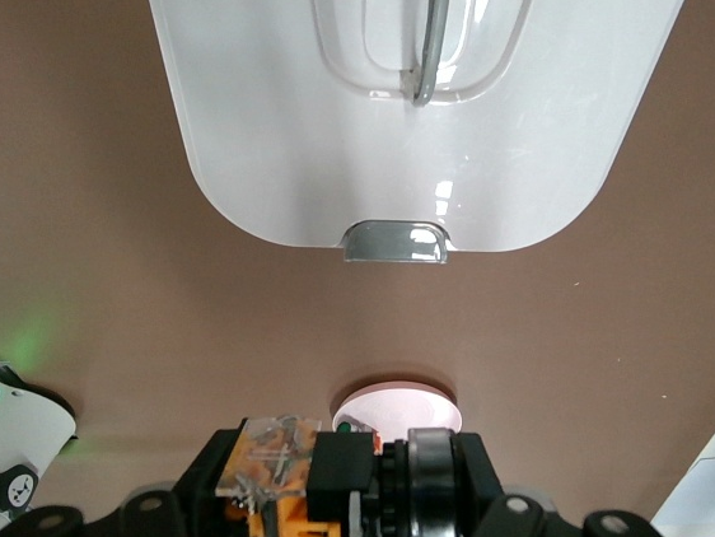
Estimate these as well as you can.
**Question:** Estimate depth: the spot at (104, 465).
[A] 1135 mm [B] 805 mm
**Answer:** B

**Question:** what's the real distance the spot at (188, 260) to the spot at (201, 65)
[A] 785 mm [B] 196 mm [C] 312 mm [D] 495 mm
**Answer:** C

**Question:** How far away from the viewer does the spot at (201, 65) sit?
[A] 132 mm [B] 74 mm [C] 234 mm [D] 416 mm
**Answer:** C

